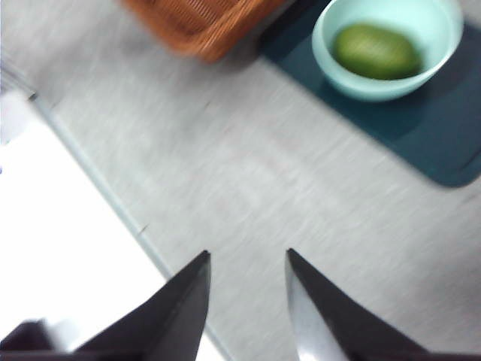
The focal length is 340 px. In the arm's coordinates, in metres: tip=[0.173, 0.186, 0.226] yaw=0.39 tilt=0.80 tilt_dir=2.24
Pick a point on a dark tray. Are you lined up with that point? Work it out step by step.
Dark tray: at (430, 127)
Spot straight below the gripper: (305, 295)
Offset right in the picture ≈ 0.125 m
Offset up in the picture ≈ 0.150 m
Picture right, in the arm's axes = (cos(yaw), sin(yaw)) = (cos(0.39), sin(0.39)) = (0.925, 0.380)
Picture up, in the arm's axes = (-sin(yaw), cos(yaw)) = (-0.380, 0.925)
Move = offset right * picture right + offset up * picture up = 0.125 * (0.925, 0.380) + 0.150 * (-0.380, 0.925) = (0.059, 0.186) m
Goal = tip + move = (0.173, 0.186) + (0.059, 0.186) = (0.232, 0.372) m
Length of the move = sqrt(0.059^2 + 0.186^2) = 0.195 m
Lined up (within 0.02 m)? 0.195 >= 0.02, so no
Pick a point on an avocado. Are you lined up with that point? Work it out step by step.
Avocado: at (374, 52)
Spot straight below the gripper: (305, 295)
Offset right in the picture ≈ 0.078 m
Offset up in the picture ≈ 0.204 m
Picture right, in the arm's axes = (cos(yaw), sin(yaw)) = (cos(0.39), sin(0.39)) = (0.925, 0.380)
Picture up, in the arm's axes = (-sin(yaw), cos(yaw)) = (-0.380, 0.925)
Move = offset right * picture right + offset up * picture up = 0.078 * (0.925, 0.380) + 0.204 * (-0.380, 0.925) = (-0.005, 0.218) m
Goal = tip + move = (0.173, 0.186) + (-0.005, 0.218) = (0.168, 0.404) m
Length of the move = sqrt((-0.005)^2 + 0.218^2) = 0.218 m
Lined up (within 0.02 m)? 0.218 >= 0.02, so no
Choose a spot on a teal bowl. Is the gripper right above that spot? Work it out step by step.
Teal bowl: at (431, 22)
Spot straight below the gripper: (305, 295)
Offset right in the picture ≈ 0.134 m
Offset up in the picture ≈ 0.238 m
Picture right, in the arm's axes = (cos(yaw), sin(yaw)) = (cos(0.39), sin(0.39)) = (0.925, 0.380)
Picture up, in the arm's axes = (-sin(yaw), cos(yaw)) = (-0.380, 0.925)
Move = offset right * picture right + offset up * picture up = 0.134 * (0.925, 0.380) + 0.238 * (-0.380, 0.925) = (0.034, 0.271) m
Goal = tip + move = (0.173, 0.186) + (0.034, 0.271) = (0.207, 0.457) m
Length of the move = sqrt(0.034^2 + 0.271^2) = 0.273 m
Lined up (within 0.02 m)? 0.273 >= 0.02, so no
